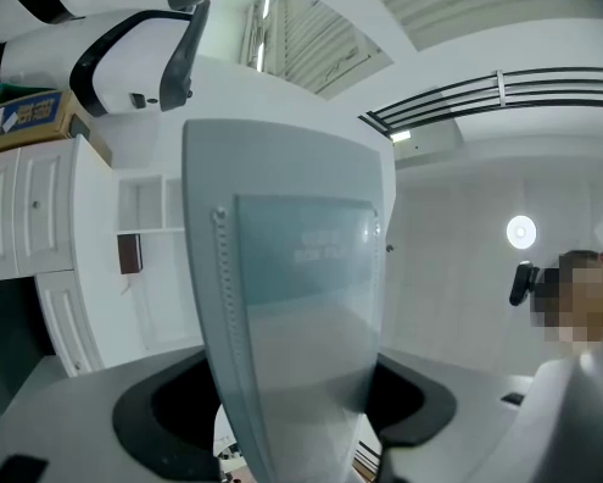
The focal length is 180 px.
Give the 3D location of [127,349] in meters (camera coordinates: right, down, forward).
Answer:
(-0.810, 0.493, 0.557)

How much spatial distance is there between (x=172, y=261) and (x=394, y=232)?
4.03 meters

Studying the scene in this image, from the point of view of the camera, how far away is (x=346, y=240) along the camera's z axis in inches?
2.80

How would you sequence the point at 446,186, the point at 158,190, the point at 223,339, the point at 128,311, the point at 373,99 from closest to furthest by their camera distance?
the point at 223,339
the point at 128,311
the point at 158,190
the point at 373,99
the point at 446,186

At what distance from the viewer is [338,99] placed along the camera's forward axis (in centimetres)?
160.1

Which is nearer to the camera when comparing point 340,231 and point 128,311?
point 340,231

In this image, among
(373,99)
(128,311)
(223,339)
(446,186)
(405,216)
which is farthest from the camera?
(405,216)

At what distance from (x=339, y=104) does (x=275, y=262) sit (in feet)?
7.16

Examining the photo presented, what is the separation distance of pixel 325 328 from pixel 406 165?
4.31m

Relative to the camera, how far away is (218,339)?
0.06 metres

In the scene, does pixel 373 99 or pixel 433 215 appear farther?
pixel 433 215

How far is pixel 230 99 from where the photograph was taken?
43.86 inches

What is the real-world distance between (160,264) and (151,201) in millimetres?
364

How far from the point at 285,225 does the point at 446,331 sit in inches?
159.79

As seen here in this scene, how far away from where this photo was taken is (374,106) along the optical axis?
5.445ft

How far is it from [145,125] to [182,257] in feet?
2.80

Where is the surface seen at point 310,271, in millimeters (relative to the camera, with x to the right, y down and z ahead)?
(3, 11, 66)

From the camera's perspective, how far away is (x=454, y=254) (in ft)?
8.89

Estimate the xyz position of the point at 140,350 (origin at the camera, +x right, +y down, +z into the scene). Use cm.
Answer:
(-91.1, 61.0, 71.6)

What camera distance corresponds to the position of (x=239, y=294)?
5.7cm

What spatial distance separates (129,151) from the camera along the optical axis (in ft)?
2.46

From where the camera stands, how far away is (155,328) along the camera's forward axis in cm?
86.6

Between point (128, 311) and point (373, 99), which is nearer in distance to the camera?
point (128, 311)
